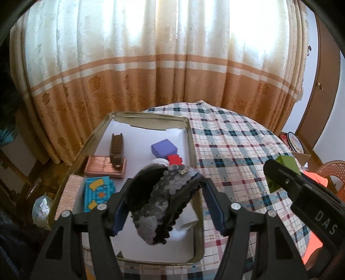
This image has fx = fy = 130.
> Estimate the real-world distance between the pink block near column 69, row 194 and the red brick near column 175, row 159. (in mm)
173
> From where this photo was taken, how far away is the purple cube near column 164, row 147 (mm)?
254
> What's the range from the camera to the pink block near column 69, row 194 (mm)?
132
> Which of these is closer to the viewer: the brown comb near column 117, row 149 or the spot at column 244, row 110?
brown comb near column 117, row 149
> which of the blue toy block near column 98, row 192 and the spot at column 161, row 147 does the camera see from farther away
spot at column 161, row 147
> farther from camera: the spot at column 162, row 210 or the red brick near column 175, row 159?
red brick near column 175, row 159
